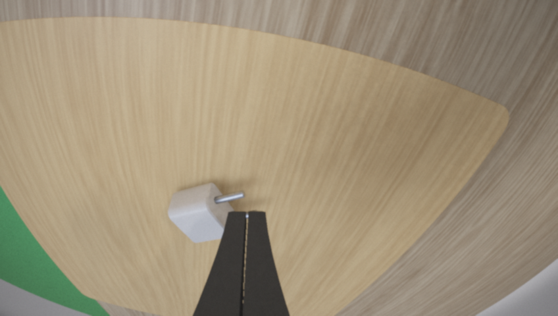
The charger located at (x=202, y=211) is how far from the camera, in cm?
15.3 cm
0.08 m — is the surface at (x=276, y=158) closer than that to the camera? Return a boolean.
false
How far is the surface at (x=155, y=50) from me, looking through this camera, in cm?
11.2 cm
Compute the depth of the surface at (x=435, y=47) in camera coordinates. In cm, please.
11.2 cm
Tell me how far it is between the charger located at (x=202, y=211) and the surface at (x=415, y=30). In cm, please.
14.2 cm
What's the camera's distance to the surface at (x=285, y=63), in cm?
11.9 cm
